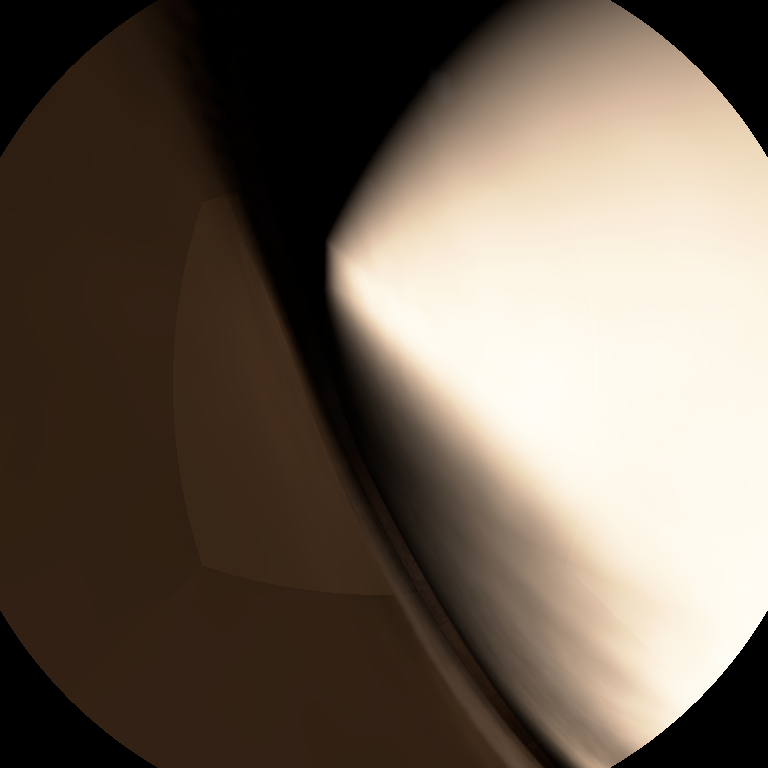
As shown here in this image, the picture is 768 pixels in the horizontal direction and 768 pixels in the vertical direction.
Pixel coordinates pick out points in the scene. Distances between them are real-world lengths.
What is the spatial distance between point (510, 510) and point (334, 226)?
0.323 m

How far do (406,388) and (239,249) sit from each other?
19.9 centimetres

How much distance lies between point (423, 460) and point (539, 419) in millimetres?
232

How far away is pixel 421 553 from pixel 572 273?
115.9 cm

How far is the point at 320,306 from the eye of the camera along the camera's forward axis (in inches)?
27.02

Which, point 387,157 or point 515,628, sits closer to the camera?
point 387,157

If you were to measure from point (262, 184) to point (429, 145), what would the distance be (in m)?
0.835

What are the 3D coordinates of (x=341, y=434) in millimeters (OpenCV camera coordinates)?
(-335, 398, 2076)

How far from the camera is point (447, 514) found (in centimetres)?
31.4

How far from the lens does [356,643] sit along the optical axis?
1.86 inches

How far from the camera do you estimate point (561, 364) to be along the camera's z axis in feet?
0.267

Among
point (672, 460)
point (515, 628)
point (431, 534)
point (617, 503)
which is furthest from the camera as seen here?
point (431, 534)

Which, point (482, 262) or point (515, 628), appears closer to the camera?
point (482, 262)

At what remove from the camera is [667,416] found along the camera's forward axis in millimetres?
45

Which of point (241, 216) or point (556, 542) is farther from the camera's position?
point (241, 216)

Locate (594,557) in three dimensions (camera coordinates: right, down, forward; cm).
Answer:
(10.2, 8.4, 8.2)

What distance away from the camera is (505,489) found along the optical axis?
0.152 m

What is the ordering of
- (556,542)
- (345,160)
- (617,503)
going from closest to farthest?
(617,503) < (556,542) < (345,160)

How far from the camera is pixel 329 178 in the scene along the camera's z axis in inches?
8.40

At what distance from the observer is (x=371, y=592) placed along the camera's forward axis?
0.107 meters

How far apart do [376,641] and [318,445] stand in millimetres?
177

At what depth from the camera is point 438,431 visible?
0.231 m

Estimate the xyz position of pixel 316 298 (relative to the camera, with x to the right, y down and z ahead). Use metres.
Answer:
(-0.187, -0.237, 0.705)
